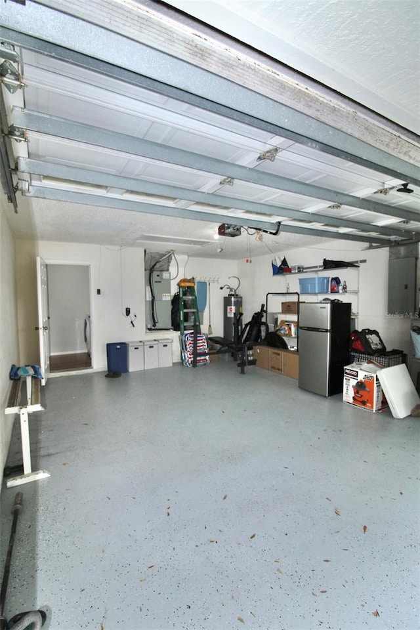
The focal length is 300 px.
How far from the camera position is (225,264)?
771 centimetres

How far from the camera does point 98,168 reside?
2232 millimetres

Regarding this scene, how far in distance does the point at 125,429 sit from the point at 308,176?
10.4 feet

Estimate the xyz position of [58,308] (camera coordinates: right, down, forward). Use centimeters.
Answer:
(-382, -16, 754)

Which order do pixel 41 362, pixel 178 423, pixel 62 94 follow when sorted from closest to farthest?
pixel 62 94 < pixel 178 423 < pixel 41 362

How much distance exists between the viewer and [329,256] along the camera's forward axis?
546 centimetres

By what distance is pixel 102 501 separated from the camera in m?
2.25

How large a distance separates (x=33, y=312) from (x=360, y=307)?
19.1 ft

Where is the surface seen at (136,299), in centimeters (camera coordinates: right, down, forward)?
(-157, -33, 643)

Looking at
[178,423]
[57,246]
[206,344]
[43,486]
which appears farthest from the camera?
[206,344]

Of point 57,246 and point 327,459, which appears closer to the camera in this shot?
point 327,459

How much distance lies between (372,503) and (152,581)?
63.7 inches

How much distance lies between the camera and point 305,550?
5.92 ft

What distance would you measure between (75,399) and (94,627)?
3353 mm

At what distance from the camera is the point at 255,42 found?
3.51 feet

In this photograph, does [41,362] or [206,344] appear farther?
[206,344]

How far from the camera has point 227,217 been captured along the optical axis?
11.1 feet

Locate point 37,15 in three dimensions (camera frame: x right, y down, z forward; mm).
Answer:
(-519, -900, 900)

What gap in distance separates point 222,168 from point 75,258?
4540 mm

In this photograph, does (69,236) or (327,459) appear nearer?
(327,459)

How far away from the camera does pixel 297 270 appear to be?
593 centimetres

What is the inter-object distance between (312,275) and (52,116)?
513 centimetres

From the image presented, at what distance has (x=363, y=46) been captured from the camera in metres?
1.10
